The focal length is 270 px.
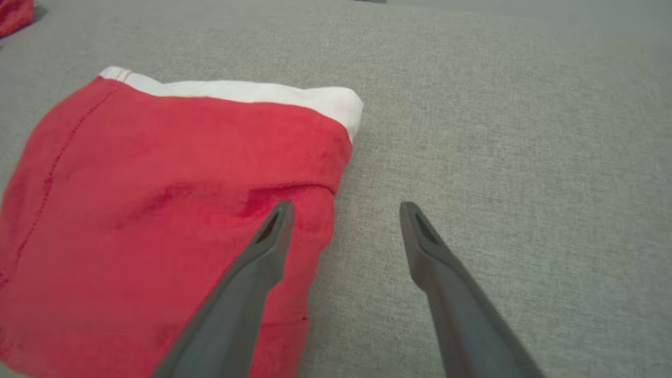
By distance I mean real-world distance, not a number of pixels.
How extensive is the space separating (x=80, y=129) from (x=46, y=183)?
0.03 metres

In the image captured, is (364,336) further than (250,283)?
Yes

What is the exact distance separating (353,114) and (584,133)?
0.16 metres

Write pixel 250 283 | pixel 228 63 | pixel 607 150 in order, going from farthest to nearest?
pixel 228 63
pixel 607 150
pixel 250 283

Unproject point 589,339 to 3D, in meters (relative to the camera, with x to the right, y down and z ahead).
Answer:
(0.122, 0.073, 0.123)

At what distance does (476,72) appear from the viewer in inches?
7.86

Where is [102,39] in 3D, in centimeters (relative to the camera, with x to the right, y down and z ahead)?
(-23.3, -15.0, 25.4)

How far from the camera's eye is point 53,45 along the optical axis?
0.26 m

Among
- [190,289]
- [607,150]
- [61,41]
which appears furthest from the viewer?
[61,41]

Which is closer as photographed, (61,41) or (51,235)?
(51,235)

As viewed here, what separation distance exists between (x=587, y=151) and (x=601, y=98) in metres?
0.06

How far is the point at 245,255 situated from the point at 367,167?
105 mm

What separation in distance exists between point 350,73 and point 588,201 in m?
0.17

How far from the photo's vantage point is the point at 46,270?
11.5cm

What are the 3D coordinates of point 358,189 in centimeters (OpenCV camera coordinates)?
(1.4, 0.0, 16.1)

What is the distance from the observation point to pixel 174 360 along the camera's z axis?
5.2 centimetres

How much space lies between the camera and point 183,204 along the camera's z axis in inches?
4.81

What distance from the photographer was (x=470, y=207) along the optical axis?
15.3 cm

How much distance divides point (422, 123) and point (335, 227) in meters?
0.09

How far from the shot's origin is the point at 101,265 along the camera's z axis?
115 mm

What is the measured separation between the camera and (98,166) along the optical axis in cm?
13.1

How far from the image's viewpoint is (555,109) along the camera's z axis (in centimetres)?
18.0

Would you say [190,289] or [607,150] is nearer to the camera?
[190,289]
